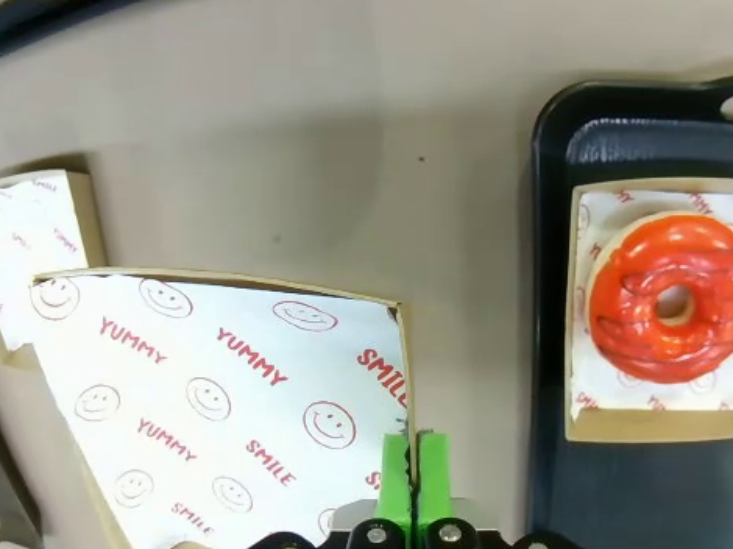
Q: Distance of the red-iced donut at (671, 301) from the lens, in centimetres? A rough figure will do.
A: 26 centimetres
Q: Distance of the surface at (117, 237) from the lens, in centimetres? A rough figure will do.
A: 36 centimetres
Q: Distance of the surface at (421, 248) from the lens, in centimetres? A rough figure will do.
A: 32 centimetres
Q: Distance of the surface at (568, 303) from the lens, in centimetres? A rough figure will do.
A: 27 centimetres
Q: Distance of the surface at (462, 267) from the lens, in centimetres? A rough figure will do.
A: 31 centimetres
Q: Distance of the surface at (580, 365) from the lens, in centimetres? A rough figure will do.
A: 30 centimetres
